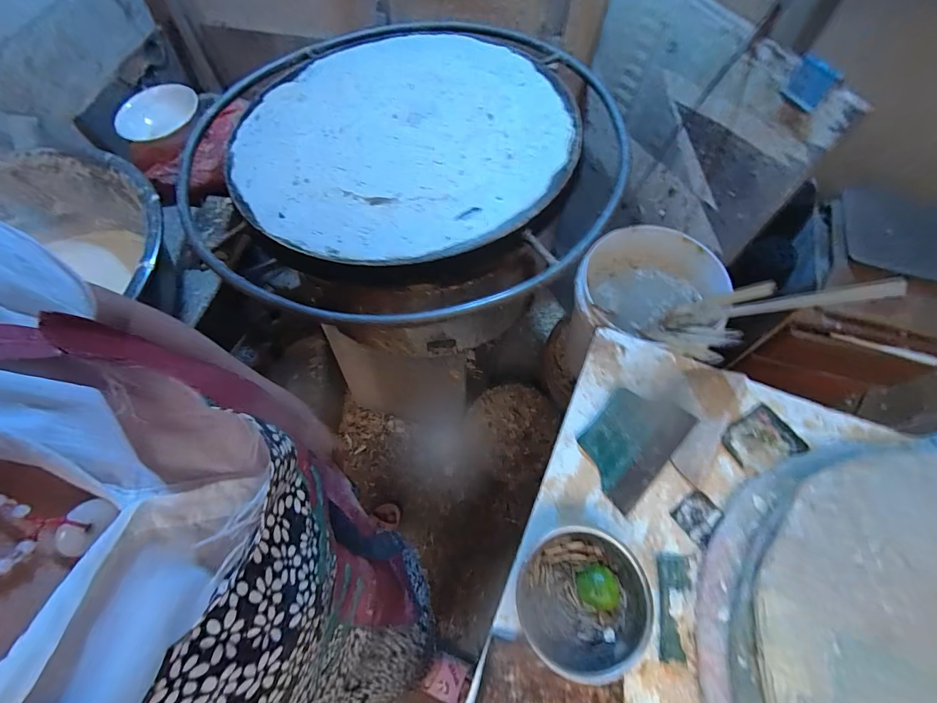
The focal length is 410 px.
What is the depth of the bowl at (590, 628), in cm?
53.9
